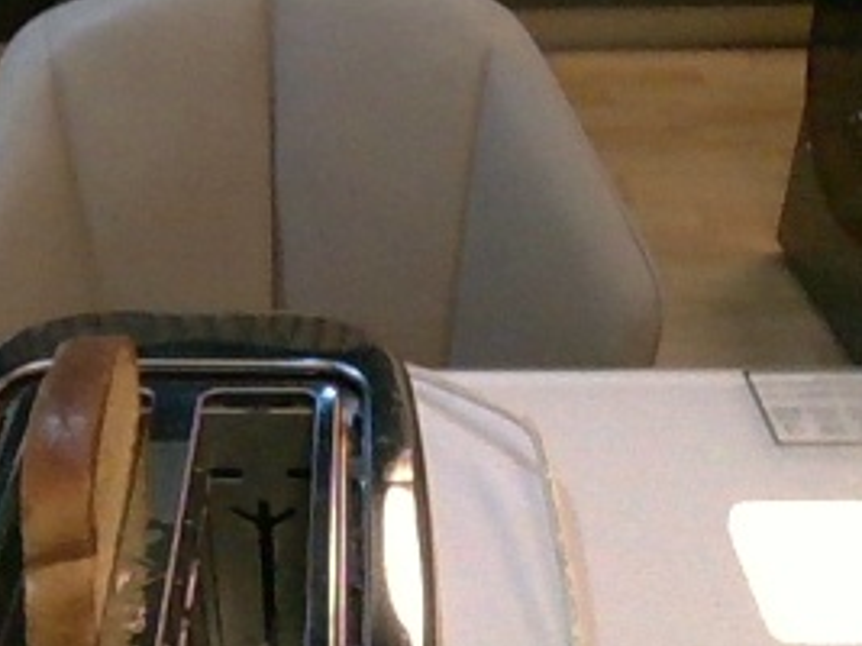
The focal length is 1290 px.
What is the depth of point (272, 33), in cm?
91.6
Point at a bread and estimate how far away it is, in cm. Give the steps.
Position in the image: (79, 450)
Endpoints: (21, 524), (116, 542)
Span in pixels = √((116 - 21)² + (542 - 524)²) = 97 px
Actual span ≈ 2.5 cm
Distance = focal length · actual span / span in pixels = 1290 · 2.5 / 97 = 33.2 cm
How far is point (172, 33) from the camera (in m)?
0.901
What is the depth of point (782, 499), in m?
0.670
